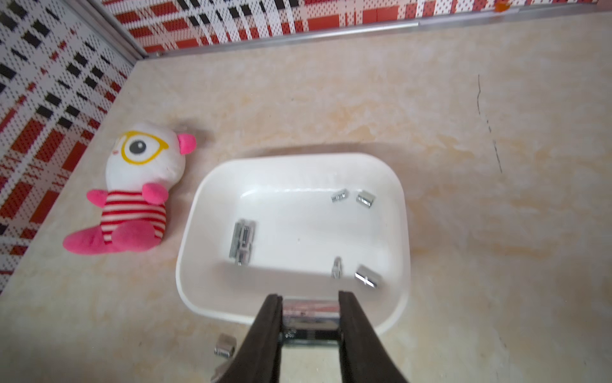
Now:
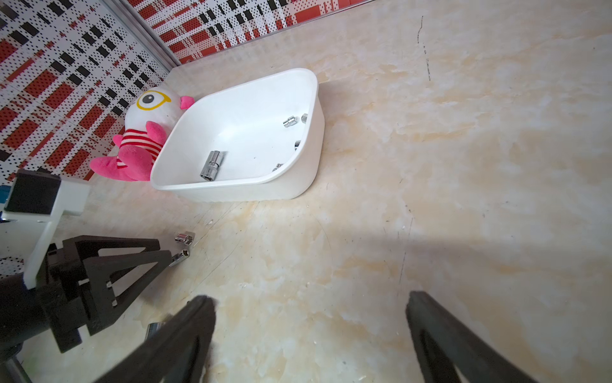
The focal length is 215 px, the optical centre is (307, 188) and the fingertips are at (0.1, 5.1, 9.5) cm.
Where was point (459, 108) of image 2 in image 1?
[540, 219]
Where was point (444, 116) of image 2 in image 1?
[525, 227]
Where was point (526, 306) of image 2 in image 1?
out of view
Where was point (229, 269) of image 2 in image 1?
out of view
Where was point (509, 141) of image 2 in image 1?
[599, 274]
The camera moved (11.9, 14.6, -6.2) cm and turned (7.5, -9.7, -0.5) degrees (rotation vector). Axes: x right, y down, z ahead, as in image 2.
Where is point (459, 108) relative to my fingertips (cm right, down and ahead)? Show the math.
Same point in image 1: (540, 219)
Lens distortion: small
Without the rotation = (540, 219) rotated by (-7.5, 9.7, 0.5) degrees = (649, 263)
Parallax in x = 649 − 459 = 190 px
Pixels from centre = 649 − 307 = 342 px
Depth = (focal length × move right − pixels from centre × move ahead) ÷ parallax = (215 × 11.9 − 342 × (-6.2)) ÷ 190 = (2558.5 − (-2120.4)) ÷ 190 = 4678.9 ÷ 190 = 24.6 cm
Right of the camera ≈ 17.4 cm
Down from the camera ≈ -8.5 cm
Offset = (right, down, depth) − fingertips = (17.4, -8.5, 24.6) − (0.1, 5.1, 9.5) = (17.3, -13.6, 15.1) cm
Would closing now pinch that exact spot? no
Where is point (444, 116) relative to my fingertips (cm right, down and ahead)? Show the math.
Same point in image 1: (525, 227)
Lens distortion: small
Without the rotation = (525, 227) rotated by (-7.5, 9.7, 0.5) degrees = (626, 273)
Parallax in x = 626 − 444 = 182 px
Pixels from centre = 626 − 307 = 319 px
Depth = (focal length × move right − pixels from centre × move ahead) ÷ parallax = (215 × 11.9 − 319 × (-6.2)) ÷ 182 = (2558.5 − (-1977.8)) ÷ 182 = 4536.3 ÷ 182 = 24.9 cm
Right of the camera ≈ 15.8 cm
Down from the camera ≈ -7.7 cm
Offset = (right, down, depth) − fingertips = (15.8, -7.7, 24.9) − (0.1, 5.1, 9.5) = (15.7, -12.8, 15.4) cm
Would closing now pinch that exact spot? no
